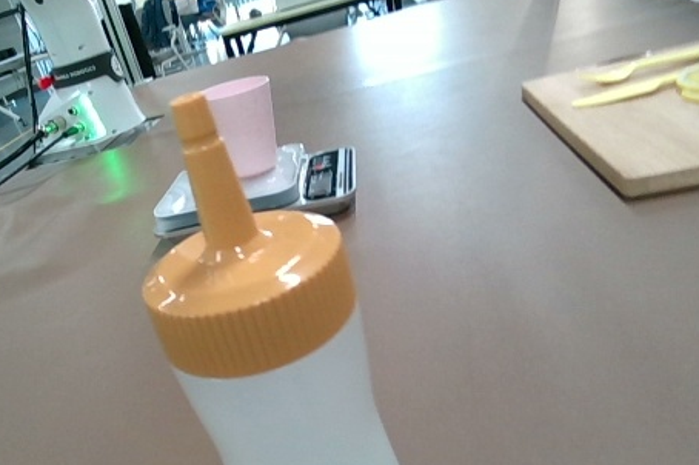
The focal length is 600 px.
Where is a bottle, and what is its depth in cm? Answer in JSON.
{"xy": [250, 301], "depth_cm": 13.1}
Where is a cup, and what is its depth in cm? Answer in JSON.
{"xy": [239, 103], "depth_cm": 54.9}
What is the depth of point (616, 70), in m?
0.643
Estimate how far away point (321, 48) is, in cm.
142.9
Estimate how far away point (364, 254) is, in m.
0.477
